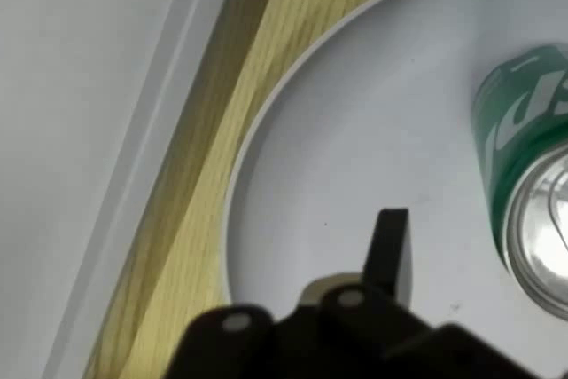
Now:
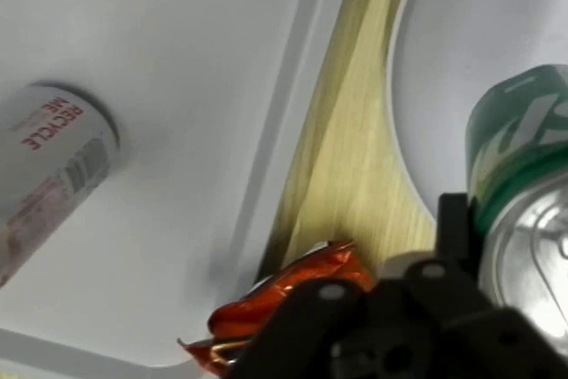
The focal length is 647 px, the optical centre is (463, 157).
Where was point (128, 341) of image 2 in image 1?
out of view
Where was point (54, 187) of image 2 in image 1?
out of view
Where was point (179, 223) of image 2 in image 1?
out of view
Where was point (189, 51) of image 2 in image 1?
out of view
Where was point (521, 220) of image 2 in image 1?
moved
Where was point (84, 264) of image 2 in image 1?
out of view
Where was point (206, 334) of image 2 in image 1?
out of view
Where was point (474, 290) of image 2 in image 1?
on the gripper
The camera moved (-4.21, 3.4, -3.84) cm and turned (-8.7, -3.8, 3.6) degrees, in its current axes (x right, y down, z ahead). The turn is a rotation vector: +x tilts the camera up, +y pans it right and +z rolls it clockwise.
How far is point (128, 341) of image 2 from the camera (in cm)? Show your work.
Same point in image 1: out of view, so can't triangulate
Estimated depth ≈ 40.4 cm
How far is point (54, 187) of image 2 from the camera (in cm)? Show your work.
Same point in image 1: out of view, so can't triangulate
Estimated depth ≈ 27.8 cm
